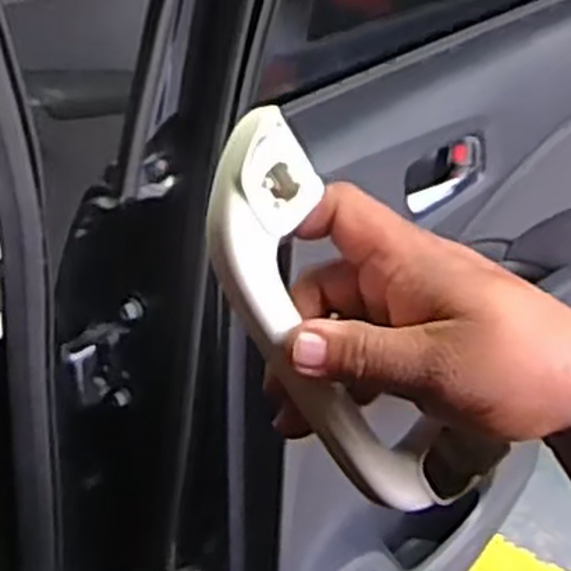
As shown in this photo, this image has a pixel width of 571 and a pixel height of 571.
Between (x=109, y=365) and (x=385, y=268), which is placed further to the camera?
(x=109, y=365)

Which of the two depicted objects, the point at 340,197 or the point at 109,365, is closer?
the point at 340,197

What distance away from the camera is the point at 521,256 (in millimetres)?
1014

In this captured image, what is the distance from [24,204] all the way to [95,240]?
0.132m

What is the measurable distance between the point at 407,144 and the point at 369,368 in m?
0.437

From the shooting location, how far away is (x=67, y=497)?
865 millimetres

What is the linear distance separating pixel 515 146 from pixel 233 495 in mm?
423

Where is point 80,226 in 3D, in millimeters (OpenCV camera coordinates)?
(-145, -42, 677)

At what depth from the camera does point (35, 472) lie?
2.167 ft

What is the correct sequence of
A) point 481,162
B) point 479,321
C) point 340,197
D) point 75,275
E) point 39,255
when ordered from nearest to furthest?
point 479,321 → point 340,197 → point 39,255 → point 75,275 → point 481,162

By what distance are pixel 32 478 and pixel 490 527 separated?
59.1 cm

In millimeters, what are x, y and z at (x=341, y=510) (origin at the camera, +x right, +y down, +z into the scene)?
(57, 229, 946)

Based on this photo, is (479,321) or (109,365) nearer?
(479,321)

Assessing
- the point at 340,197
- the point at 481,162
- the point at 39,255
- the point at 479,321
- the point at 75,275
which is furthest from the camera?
the point at 481,162

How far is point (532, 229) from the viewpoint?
105.8 cm

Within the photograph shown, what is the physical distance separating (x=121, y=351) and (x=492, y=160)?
1.255 ft

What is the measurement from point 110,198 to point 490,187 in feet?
1.318

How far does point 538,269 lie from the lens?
1010 millimetres

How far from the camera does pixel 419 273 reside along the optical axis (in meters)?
0.366

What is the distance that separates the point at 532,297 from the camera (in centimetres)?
37.1

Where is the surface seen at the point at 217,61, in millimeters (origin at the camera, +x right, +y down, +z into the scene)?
(-42, -141, 607)

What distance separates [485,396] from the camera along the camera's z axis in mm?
352

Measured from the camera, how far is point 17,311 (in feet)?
1.941
